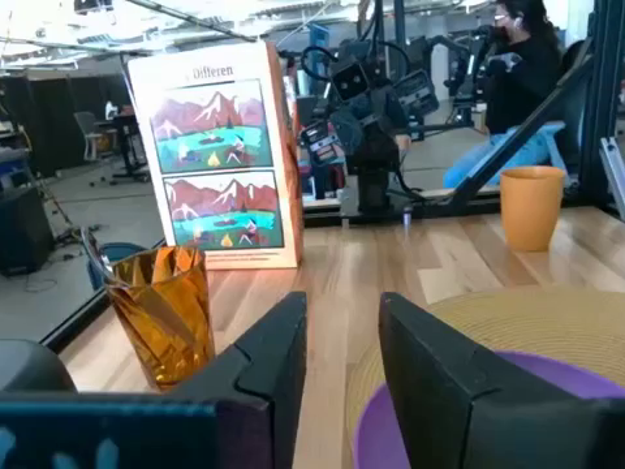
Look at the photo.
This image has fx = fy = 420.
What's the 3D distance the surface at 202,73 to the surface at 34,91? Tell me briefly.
Somewhere around 5315 mm.
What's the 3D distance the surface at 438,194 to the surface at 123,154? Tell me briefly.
Somewhere around 5464 mm.
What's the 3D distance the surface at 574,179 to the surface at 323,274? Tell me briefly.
Somewhere around 489 mm.
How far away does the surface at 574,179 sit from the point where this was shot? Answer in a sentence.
It's roughly 730 mm from the lens.
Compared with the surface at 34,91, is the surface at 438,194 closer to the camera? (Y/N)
Y
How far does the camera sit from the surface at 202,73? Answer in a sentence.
The surface at 202,73 sits about 528 mm away.
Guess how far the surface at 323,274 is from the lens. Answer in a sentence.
Its depth is about 581 mm.
